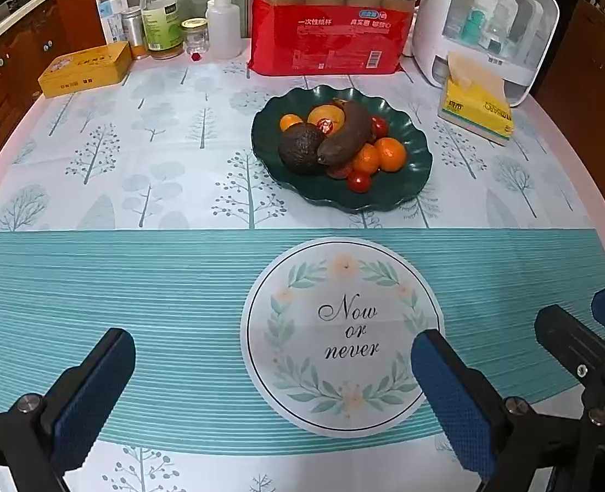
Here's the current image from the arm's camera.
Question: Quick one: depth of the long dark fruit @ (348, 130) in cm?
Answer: 36.7 cm

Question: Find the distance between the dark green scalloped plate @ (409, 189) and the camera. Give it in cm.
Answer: 39.4 cm

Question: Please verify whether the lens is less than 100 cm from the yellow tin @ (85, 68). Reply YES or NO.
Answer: YES

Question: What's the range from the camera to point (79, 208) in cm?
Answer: 35.2 cm

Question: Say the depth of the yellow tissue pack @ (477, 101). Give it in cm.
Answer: 47.0 cm

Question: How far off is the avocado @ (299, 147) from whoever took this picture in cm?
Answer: 36.3 cm

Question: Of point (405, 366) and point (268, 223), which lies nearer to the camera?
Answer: point (405, 366)

